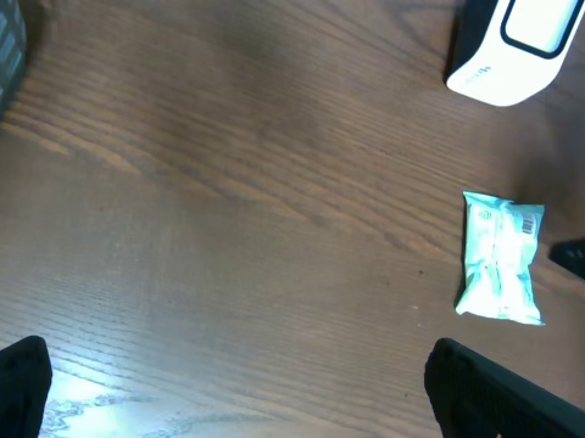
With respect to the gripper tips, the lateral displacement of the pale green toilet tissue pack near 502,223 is 29.1 cm right.
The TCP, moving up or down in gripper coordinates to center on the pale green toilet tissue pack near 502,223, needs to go 11.9 cm down.
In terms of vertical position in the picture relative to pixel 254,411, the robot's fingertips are further up.
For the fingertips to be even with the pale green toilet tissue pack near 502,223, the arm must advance 31.3 cm.
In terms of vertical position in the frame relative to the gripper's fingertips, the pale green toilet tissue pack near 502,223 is further up.
